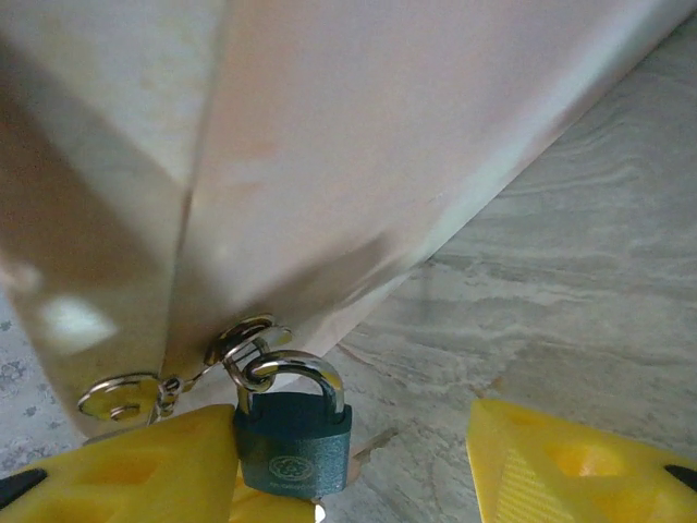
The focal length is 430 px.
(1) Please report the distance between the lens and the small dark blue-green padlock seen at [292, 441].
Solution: The depth is 87 mm.
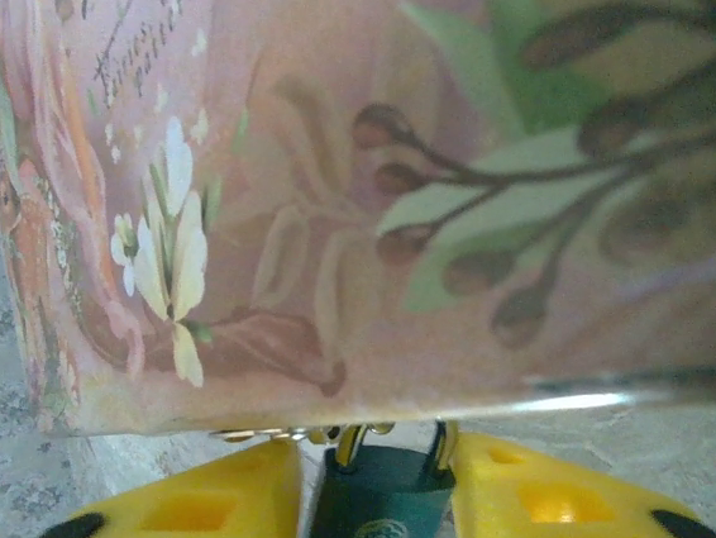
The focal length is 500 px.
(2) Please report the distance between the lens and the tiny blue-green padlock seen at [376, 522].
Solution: The depth is 80 mm.
